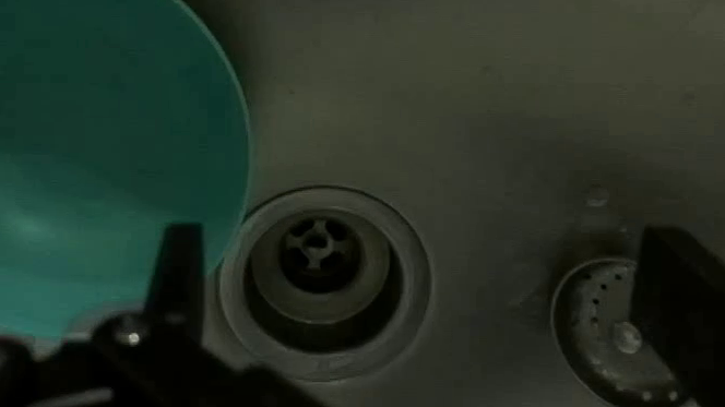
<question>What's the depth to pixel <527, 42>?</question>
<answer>38.9 centimeters.</answer>
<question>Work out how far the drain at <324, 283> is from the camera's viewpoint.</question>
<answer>45.0 centimeters.</answer>
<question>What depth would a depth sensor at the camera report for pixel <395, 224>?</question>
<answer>42.2 centimeters.</answer>
